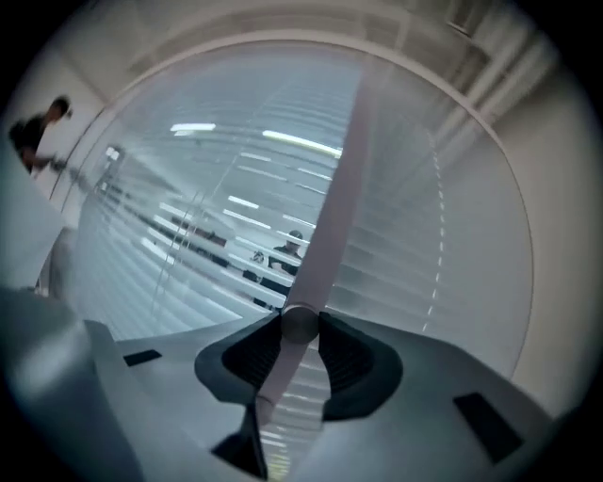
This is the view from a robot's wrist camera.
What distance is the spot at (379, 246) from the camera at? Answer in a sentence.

The camera is separated from the spot at (379, 246) by 0.151 metres.

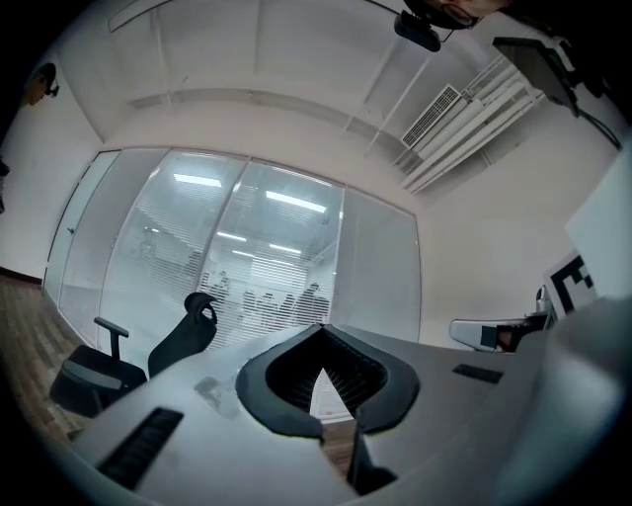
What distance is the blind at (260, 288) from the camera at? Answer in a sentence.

The camera is separated from the blind at (260, 288) by 1.057 metres.

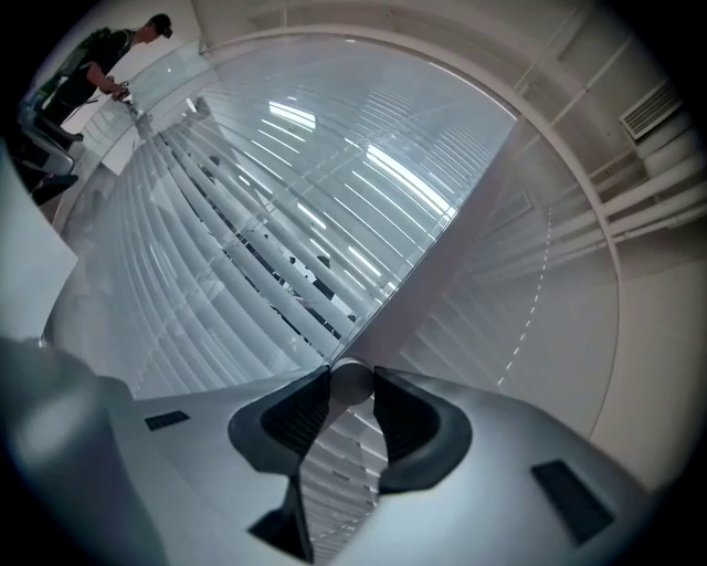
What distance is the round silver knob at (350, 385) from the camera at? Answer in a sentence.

The camera is separated from the round silver knob at (350, 385) by 0.100 metres.

